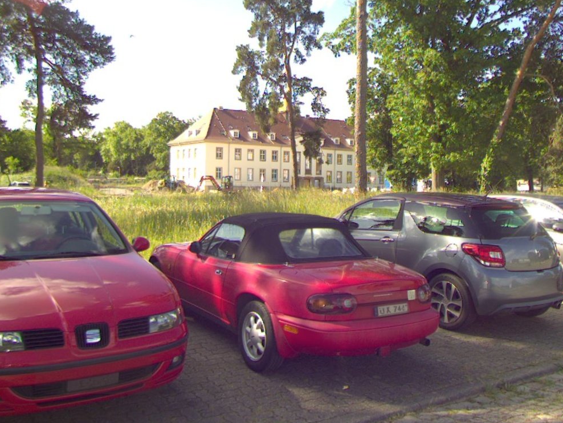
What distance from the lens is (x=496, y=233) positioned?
6.22 meters

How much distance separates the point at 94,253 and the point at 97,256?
8 centimetres

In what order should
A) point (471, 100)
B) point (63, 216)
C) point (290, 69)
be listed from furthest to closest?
1. point (290, 69)
2. point (471, 100)
3. point (63, 216)

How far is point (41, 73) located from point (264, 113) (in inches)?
908

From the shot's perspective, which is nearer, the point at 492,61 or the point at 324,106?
the point at 492,61

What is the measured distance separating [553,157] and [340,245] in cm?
4010

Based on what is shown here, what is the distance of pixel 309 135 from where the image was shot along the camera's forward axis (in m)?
56.3

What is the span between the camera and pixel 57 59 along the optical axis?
44464mm

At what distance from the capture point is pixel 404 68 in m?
45.6

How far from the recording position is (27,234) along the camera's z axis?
20.1ft

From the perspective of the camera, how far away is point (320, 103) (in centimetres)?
5698

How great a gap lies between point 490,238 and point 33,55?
4468 cm

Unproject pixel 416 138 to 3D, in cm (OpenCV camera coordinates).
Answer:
(1096, -577, 4614)

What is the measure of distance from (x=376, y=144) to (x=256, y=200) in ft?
193

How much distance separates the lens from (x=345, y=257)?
16.5 feet

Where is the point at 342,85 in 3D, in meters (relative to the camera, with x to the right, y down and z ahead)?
(8.16, -16.36, 75.76)

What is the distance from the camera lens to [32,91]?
4142 centimetres

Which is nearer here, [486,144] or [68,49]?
[486,144]

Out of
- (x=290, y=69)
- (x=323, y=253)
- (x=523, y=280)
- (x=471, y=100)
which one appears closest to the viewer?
(x=323, y=253)

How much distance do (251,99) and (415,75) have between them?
64.8ft

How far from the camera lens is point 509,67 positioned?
151ft

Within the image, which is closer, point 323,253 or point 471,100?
point 323,253

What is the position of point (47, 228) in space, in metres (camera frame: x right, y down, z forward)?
(-2.38, 0.17, 5.61)
